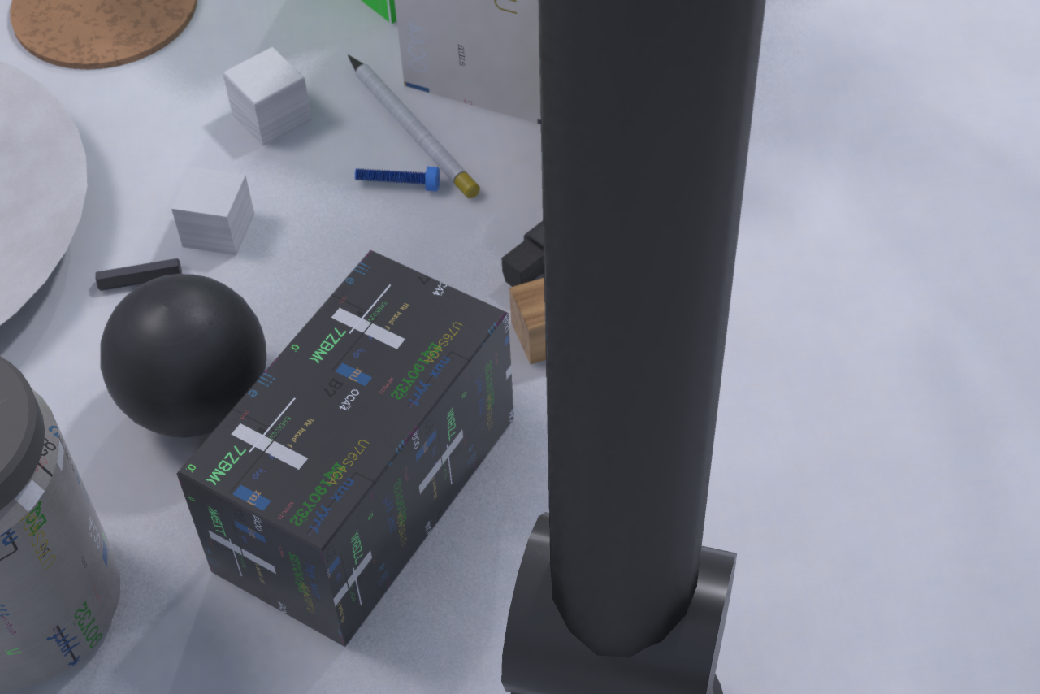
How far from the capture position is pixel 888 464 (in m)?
0.665

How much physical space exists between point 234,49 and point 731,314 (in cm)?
29.6

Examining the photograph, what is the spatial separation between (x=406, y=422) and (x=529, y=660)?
0.129m

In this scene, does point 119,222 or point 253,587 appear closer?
point 253,587

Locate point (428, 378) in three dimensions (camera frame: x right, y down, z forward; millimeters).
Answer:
(-34, 12, 609)

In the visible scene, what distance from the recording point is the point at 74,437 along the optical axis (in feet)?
2.246

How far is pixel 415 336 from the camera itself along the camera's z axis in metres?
0.621

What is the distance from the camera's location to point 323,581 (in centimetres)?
58.4

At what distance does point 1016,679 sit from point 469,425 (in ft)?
0.743

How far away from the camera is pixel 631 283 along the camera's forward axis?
0.354 m

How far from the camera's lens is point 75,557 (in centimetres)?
58.2

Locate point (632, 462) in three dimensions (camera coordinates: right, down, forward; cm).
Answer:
(2.8, 2.9, 40.8)

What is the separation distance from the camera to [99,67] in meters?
0.822

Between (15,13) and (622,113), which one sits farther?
(15,13)

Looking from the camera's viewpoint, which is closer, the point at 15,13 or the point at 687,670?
the point at 687,670

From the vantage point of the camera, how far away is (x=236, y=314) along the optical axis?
2.136 feet

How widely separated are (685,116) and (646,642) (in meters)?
0.213
